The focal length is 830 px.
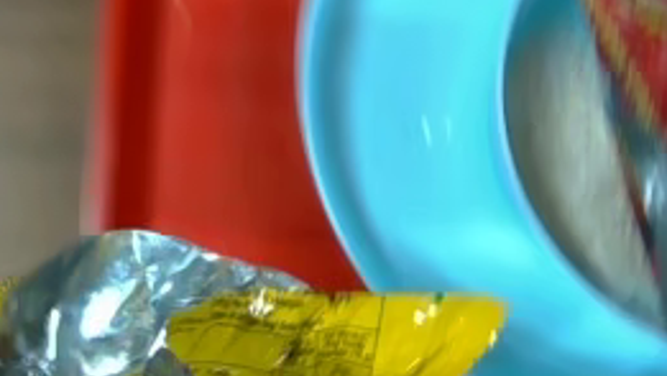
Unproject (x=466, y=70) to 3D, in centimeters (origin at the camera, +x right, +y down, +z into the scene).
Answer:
(3.5, -3.2, 23.3)

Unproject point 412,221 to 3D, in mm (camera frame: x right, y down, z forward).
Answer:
(21, 9, 231)

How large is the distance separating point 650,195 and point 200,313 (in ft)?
0.366

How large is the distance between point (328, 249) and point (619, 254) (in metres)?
0.077

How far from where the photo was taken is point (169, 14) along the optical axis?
0.233 meters

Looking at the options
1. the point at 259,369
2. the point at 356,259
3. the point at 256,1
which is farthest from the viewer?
the point at 256,1

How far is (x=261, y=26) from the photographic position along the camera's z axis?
0.235 meters

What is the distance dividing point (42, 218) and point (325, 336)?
0.423ft

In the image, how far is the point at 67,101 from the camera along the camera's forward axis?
0.760 ft

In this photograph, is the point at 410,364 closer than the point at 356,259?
Yes

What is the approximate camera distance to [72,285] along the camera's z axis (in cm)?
12.7

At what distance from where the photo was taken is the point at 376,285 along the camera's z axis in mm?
215

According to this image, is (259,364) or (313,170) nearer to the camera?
(259,364)

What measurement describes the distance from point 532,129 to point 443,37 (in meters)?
0.036

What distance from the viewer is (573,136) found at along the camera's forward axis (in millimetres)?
213

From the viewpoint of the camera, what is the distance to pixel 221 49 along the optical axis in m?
0.234

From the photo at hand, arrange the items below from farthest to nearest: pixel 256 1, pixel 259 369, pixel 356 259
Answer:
pixel 256 1, pixel 356 259, pixel 259 369

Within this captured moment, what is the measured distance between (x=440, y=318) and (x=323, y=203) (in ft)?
0.335

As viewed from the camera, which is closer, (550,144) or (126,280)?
(126,280)

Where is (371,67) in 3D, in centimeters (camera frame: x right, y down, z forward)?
(1.0, -3.3, 23.1)

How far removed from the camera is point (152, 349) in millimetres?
122

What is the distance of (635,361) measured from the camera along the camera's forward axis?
232 mm

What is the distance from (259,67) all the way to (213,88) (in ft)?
0.047
